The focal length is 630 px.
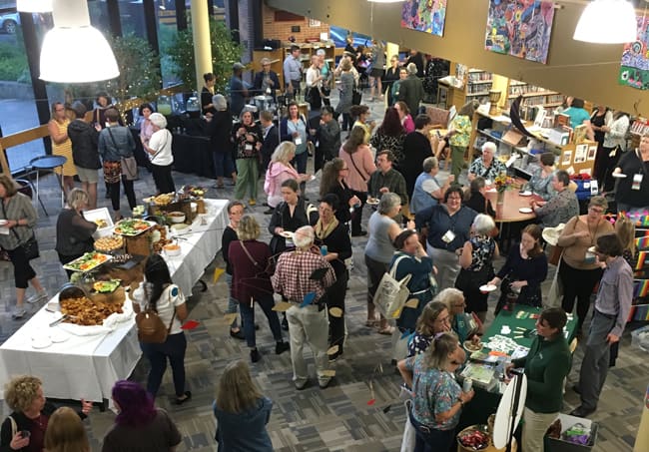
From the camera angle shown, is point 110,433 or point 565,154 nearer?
point 110,433

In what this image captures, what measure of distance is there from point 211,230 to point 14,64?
18.3 ft

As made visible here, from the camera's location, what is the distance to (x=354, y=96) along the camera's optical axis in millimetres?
12586

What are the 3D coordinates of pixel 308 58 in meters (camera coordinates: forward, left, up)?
(16.56, 0.43, 4.38)

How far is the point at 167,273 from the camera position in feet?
15.0

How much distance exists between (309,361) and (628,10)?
372 cm

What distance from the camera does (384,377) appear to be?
543cm

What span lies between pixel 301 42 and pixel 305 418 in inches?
558

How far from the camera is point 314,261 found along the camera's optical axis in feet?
15.8

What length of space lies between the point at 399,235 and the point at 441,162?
627cm

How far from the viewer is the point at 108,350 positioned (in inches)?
186

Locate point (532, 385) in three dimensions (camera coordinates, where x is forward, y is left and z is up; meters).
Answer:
(3.92, -1.29, -0.99)

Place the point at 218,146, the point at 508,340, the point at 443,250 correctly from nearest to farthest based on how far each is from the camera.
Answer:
the point at 508,340 < the point at 443,250 < the point at 218,146

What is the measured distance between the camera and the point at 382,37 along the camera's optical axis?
10555mm

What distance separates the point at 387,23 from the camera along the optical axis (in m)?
10.3

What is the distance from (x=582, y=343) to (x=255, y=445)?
12.0 feet

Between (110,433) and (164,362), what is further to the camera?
(164,362)

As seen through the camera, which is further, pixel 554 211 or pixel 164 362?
pixel 554 211

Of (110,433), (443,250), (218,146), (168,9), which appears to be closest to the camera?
(110,433)

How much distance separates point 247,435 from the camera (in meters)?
3.49

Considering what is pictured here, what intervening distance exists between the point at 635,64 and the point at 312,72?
320 inches

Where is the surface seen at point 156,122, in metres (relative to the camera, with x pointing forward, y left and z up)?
(8.02, 2.13, 1.31)

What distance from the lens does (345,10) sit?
12102 mm
